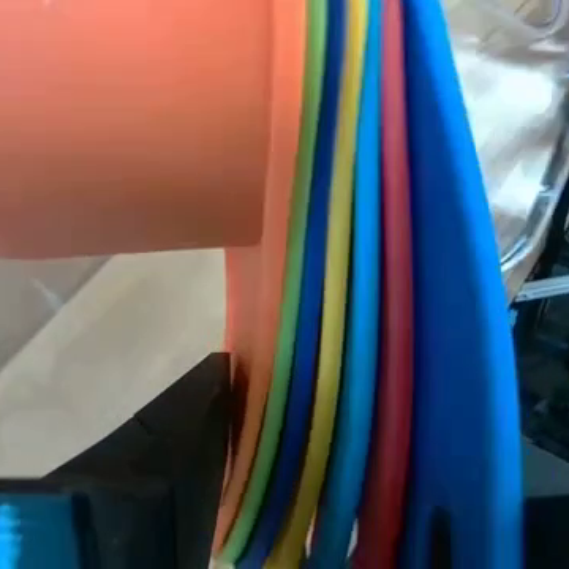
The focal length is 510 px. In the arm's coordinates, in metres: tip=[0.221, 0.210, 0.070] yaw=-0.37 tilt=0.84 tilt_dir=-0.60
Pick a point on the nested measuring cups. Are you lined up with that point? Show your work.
Nested measuring cups: at (343, 271)
Going straight down, the gripper lands at: (78, 255)
Error right in the image ≈ -0.015 m (measured in the arm's xy plane; from this camera angle, the point appears right of the landing spot)
Error up in the image ≈ 0.037 m (measured in the arm's xy plane; from this camera angle, the point appears below the landing spot)
Image right, in the arm's axes = (cos(yaw), sin(yaw)) = (cos(-0.37), sin(-0.37)) = (0.932, -0.362)
Image up, in the arm's axes = (-sin(yaw), cos(yaw)) = (0.362, 0.932)
Move = error right · image right + error up · image up = -0.015 · (0.932, -0.362) + 0.037 · (0.362, 0.932) = (-0.001, 0.040) m
Target = tip + move = (0.221, 0.210) + (-0.001, 0.040) = (0.220, 0.250) m
Distance to move = √((-0.001)² + 0.040²) = 0.040 m
Lined up (within 0.02 m)? 0.040 ≥ 0.02, so no
